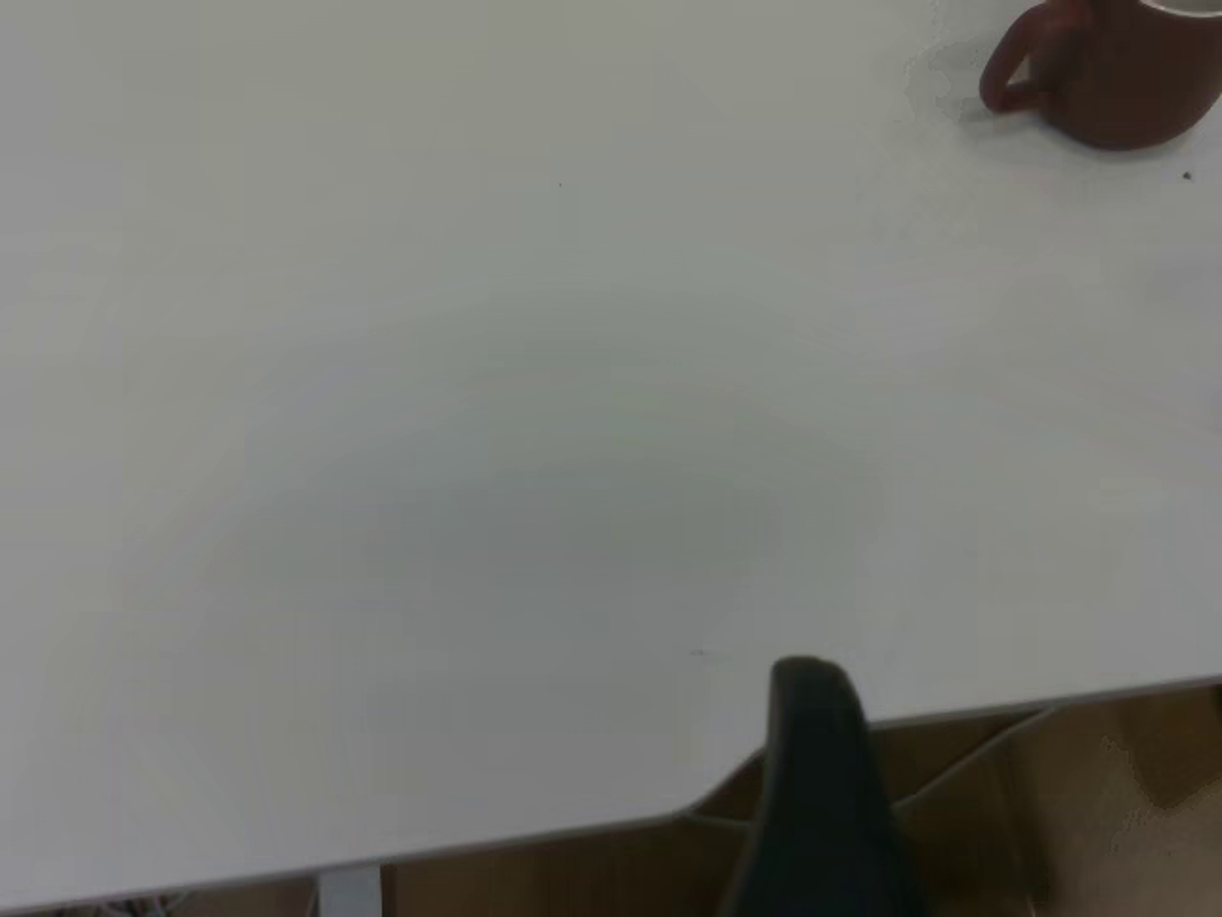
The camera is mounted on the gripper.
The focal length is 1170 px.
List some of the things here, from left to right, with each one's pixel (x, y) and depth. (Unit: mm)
1. dark red mug: [1106, 73], 542 mm
2. brown cardboard box: [1114, 809], 1091 mm

